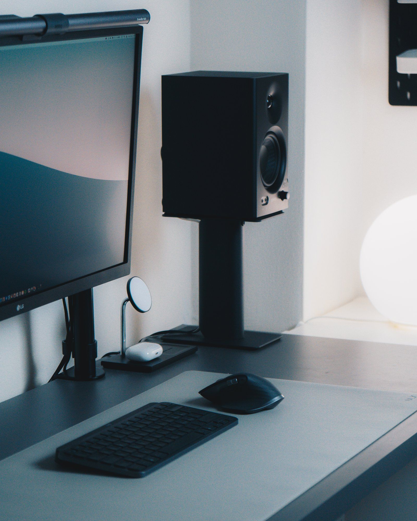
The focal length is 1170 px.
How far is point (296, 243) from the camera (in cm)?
210.1
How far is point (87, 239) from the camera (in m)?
1.708
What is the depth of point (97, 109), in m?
1.684
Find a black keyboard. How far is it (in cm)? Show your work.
Position in the image: (144, 439)
Edge pixels: (56, 460), (236, 417)
Apparent size = √((236 − 56)² + (460 − 417)²) = 185 px
Real size ≈ 23.4 cm
Distance from the camera = focal length × real size / apparent size = 1170 × 23.4 / 185 = 148.0 cm
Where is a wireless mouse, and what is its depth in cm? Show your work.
Position in the image: (243, 393)
Edge pixels: (199, 391), (282, 395)
Apparent size = √((282 − 199)² + (395 − 391)²) = 83 px
Real size ≈ 11.4 cm
Distance from the camera = focal length × real size / apparent size = 1170 × 11.4 / 83 = 160.7 cm
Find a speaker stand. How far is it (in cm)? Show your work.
Position in the image: (222, 291)
Edge pixels: (218, 219), (224, 346)
Apparent size = √((224 − 218)² + (346 − 219)²) = 127 px
Real size ≈ 21.0 cm
Distance from the camera = focal length × real size / apparent size = 1170 × 21.0 / 127 = 193.5 cm
